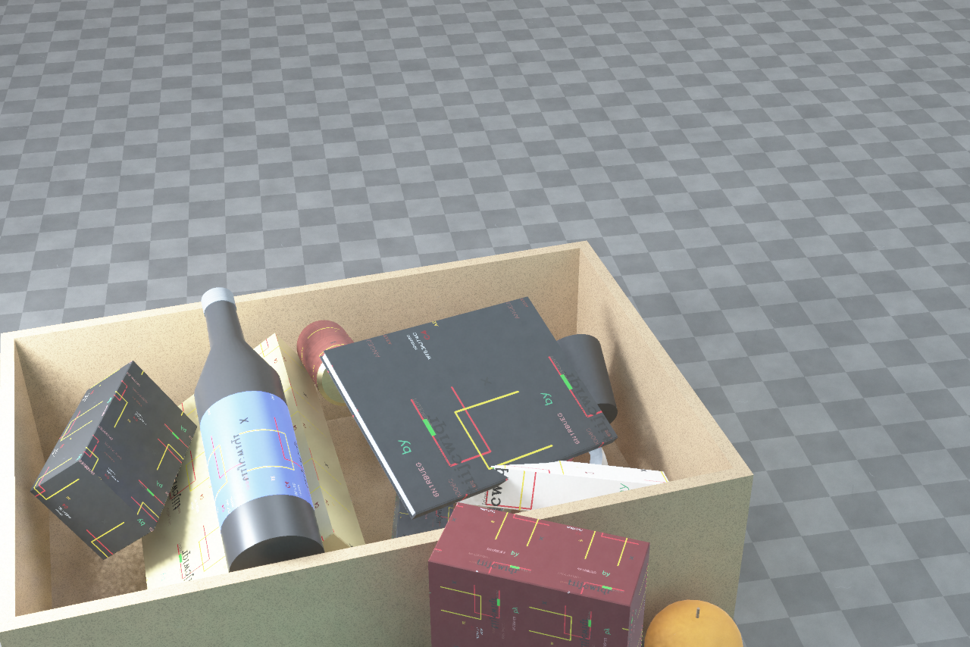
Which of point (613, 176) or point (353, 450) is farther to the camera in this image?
point (613, 176)

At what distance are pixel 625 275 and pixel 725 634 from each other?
671 millimetres

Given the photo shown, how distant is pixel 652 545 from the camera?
3.637ft

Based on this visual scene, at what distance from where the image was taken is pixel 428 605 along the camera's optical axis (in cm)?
107.1

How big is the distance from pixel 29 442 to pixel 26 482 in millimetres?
80

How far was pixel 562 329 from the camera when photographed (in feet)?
4.78

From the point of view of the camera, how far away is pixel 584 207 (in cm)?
182.6

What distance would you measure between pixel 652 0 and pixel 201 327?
144.1cm

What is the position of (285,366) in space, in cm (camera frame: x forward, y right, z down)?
(126.5, -19.1, 4.1)

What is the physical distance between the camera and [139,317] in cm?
129.9

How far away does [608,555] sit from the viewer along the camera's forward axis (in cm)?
95.5

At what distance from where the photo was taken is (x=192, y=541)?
1.17m

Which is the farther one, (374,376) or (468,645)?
(374,376)

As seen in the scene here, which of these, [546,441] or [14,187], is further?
[14,187]

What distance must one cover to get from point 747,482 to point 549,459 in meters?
0.18

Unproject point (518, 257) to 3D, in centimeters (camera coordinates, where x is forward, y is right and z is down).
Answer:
(138.8, 3.5, -6.9)

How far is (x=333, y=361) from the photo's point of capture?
1142 millimetres
